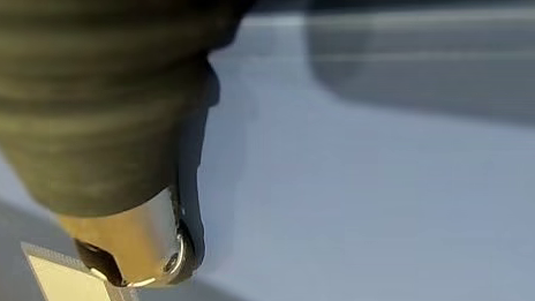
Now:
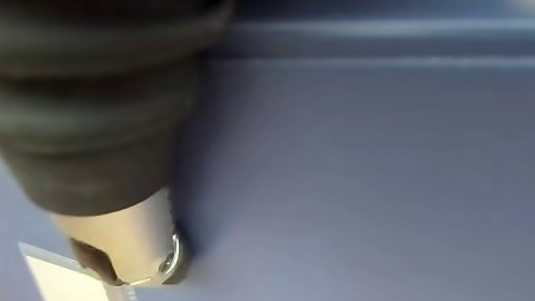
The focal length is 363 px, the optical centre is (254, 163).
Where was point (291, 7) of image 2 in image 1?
on the gripper
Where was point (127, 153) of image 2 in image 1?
on the gripper
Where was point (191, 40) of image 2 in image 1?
on the gripper
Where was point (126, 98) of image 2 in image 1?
on the gripper
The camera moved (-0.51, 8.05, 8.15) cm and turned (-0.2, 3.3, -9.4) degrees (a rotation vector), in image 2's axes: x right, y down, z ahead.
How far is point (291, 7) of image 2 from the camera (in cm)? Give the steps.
In image 1: it moves with the camera, so can't triangulate
Estimated depth ≈ 6.5 cm
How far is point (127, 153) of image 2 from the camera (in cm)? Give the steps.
In image 1: it moves with the camera, so can't triangulate
Estimated depth ≈ 9.5 cm
